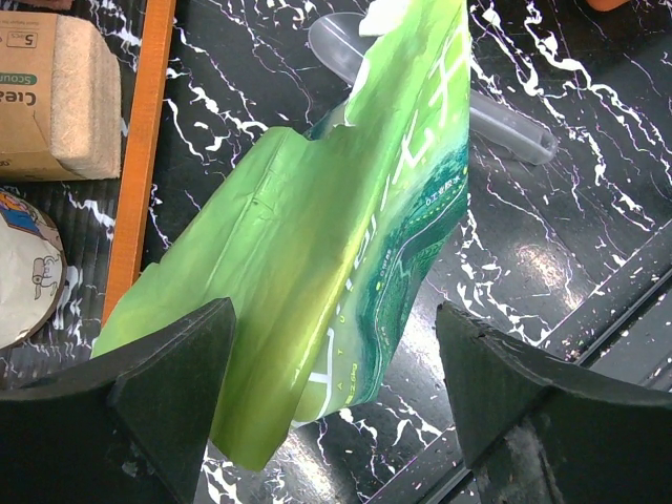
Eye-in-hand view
Which sits in front relative to the camera, the point at (296, 153) or the point at (155, 156)?
[A] the point at (155, 156)
[B] the point at (296, 153)
Answer: B
Need depth of the point at (35, 341) from the camera.
[A] 12.2 inches
[B] 6.8 inches
Answer: A
State how much farther from the camera the point at (604, 125) is than the point at (277, 196).
[A] 8.7 inches
[B] 5.1 inches
Answer: A
Depth reading at the point at (347, 29)?
[A] 3.0 inches
[B] 6.1 inches
[C] 12.3 inches
Answer: C
what is distance of the point at (177, 66) to the camera
[A] 7.4 inches
[B] 13.7 inches
[C] 4.0 inches
Answer: B
